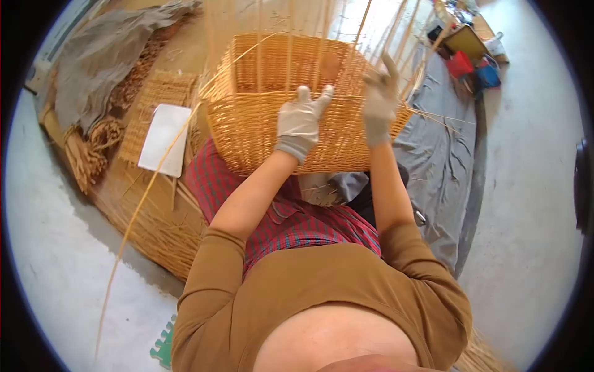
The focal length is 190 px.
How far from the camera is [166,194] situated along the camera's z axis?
753 millimetres

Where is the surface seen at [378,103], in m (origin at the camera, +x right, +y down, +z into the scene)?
(0.149, -0.154, 0.309)

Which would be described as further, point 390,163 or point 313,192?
point 313,192

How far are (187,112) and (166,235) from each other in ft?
1.984

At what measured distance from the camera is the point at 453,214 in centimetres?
91.2

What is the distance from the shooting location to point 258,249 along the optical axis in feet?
1.609

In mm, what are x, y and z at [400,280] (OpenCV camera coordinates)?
(141, 130, 212)

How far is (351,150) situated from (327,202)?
408mm

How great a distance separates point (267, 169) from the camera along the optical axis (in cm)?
35.3

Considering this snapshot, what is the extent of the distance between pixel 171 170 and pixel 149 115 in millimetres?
348

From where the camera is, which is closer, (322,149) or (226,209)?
(226,209)

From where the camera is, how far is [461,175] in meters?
0.932

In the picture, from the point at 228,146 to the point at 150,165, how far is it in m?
0.558

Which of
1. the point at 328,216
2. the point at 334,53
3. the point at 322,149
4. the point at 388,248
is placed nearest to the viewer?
the point at 388,248

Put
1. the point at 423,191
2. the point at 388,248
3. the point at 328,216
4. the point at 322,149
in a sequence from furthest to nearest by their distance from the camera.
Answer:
the point at 423,191 → the point at 328,216 → the point at 322,149 → the point at 388,248

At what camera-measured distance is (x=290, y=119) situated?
36.1 centimetres

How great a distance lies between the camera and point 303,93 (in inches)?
14.01

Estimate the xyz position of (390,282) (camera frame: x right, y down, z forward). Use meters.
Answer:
(0.124, 0.130, 0.211)

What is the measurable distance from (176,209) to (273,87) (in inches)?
30.34

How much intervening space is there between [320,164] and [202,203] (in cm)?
38.5

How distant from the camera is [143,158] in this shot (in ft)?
2.282

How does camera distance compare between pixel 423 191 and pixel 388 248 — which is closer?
pixel 388 248

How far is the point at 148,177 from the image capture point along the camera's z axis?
715 mm
